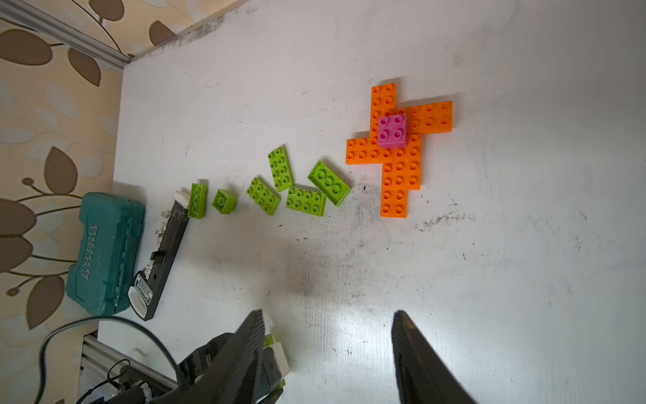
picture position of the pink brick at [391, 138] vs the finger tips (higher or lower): higher
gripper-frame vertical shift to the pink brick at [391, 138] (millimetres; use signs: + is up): 28
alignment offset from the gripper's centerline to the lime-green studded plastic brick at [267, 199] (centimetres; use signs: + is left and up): (10, -8)
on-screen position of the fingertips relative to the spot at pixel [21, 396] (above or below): above
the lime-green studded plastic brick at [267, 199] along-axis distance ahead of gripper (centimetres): 27
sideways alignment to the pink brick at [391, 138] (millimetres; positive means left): -71
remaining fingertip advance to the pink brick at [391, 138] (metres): 0.20
